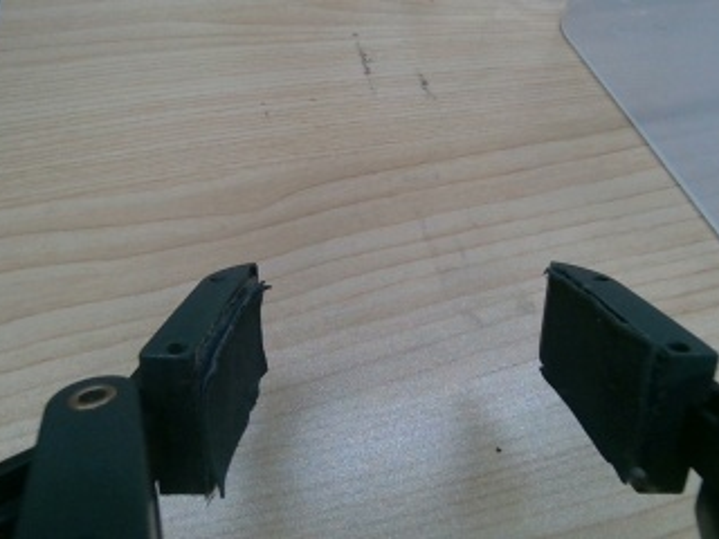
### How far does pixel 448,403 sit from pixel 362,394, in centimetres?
Roughly 2 cm in a straight line.

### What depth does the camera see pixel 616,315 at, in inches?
3 in or so.

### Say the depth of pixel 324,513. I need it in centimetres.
I'd say 11 cm.

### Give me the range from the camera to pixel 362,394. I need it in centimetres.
It's 13 cm away.

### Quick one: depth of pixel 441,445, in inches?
5 in from the camera.

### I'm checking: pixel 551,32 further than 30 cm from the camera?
no

